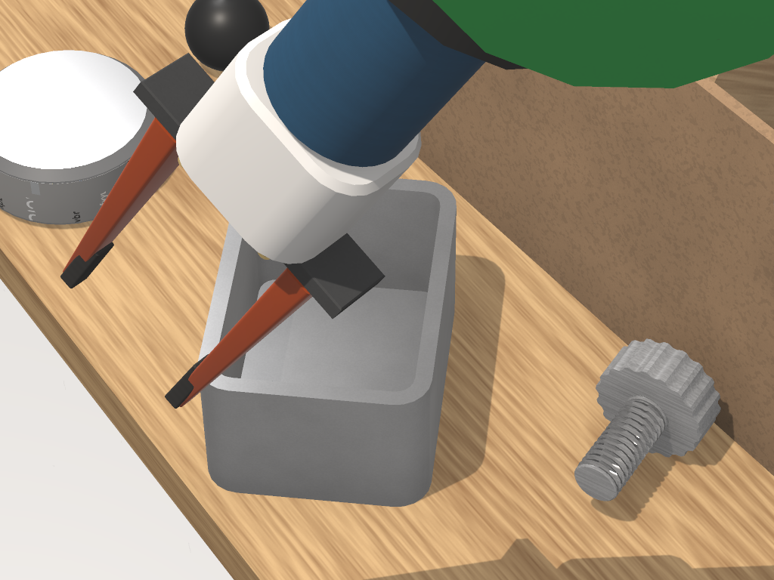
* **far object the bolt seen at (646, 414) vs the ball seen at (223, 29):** the ball
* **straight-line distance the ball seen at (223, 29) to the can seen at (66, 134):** 0.097 meters
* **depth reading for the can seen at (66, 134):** 1.116 meters
